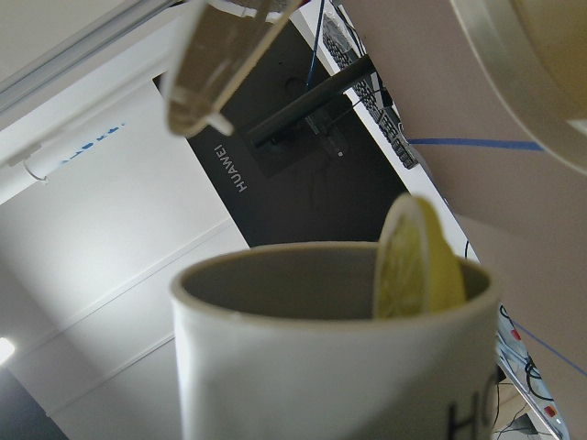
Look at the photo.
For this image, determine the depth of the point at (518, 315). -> 75.0 centimeters
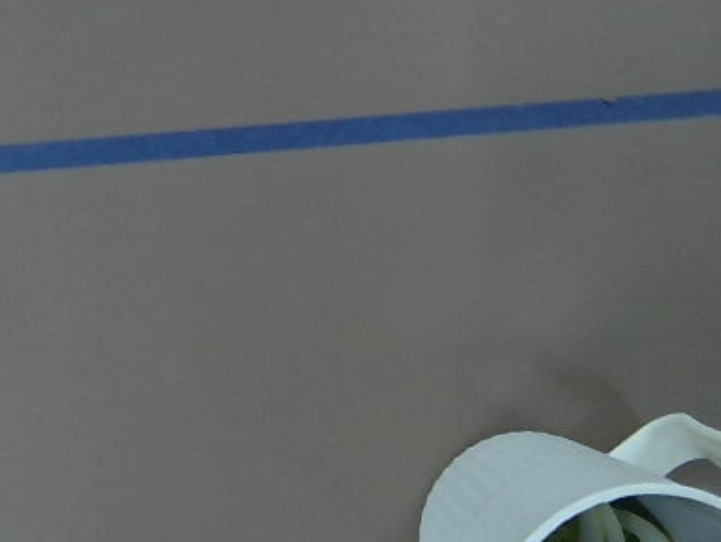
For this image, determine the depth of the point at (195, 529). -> 30.2 centimeters
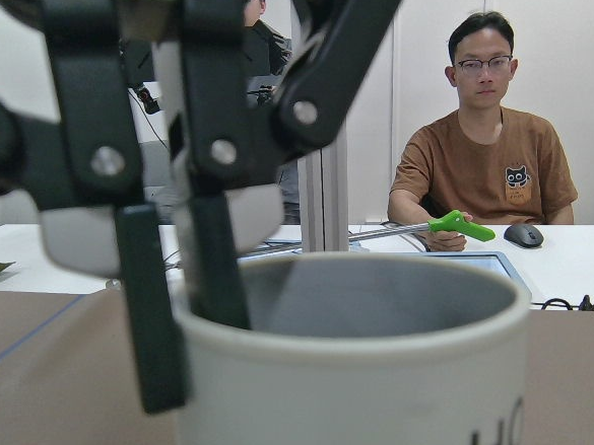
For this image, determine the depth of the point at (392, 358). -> 8.9 centimeters
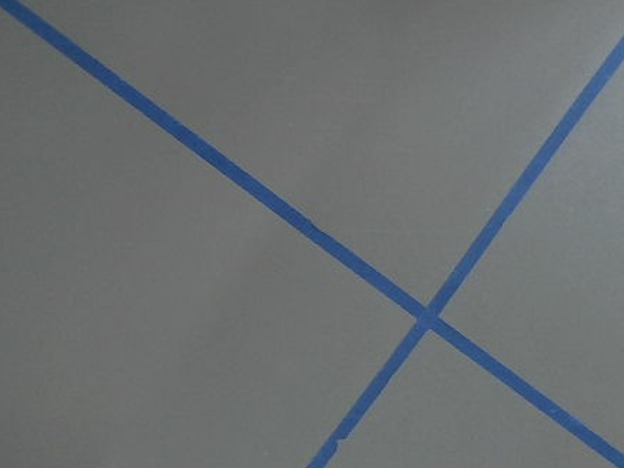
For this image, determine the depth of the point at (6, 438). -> 44.8 centimeters
